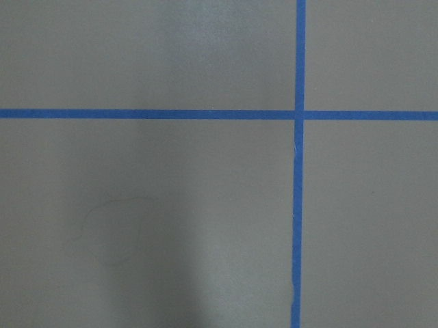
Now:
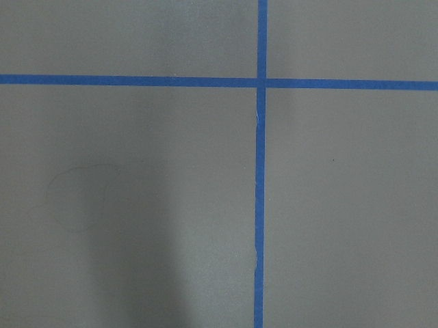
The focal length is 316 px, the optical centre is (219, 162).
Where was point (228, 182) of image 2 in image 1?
[264, 215]
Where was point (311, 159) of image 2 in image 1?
[349, 192]
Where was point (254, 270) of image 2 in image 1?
[291, 305]
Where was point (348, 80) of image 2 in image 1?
[387, 112]
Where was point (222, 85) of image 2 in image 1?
[259, 118]
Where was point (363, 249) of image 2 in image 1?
[403, 284]
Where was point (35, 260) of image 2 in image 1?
[71, 292]
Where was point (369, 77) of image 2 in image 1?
[409, 109]
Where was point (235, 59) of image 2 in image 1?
[273, 91]
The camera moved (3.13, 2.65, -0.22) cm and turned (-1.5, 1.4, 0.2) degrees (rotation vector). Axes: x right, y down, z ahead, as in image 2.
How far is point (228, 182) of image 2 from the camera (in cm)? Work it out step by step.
In image 1: (264, 215)
Lens distortion: small
Without the rotation = (264, 215) rotated by (1.5, -1.4, -0.2) degrees = (256, 206)
Shift in x = 256 - 228 = 28 px
Pixels from centre = 256 - 219 = 37 px
Depth = (focal length * move right - pixels from centre * move ahead) / shift = (316 * 3.13 - 37 * (-0.22)) / 28 = (989.08 - (-8.14)) / 28 = 997.22 / 28 = 35.6 cm
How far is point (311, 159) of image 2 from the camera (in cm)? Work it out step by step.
In image 1: (349, 192)
Lens distortion: small
Without the rotation = (349, 192) rotated by (1.5, -1.4, -0.2) degrees = (340, 183)
Shift in x = 340 - 311 = 29 px
Pixels from centre = 340 - 219 = 121 px
Depth = (focal length * move right - pixels from centre * move ahead) / shift = (316 * 3.13 - 121 * (-0.22)) / 29 = (989.08 - (-26.62)) / 29 = 1015.7 / 29 = 35.0 cm
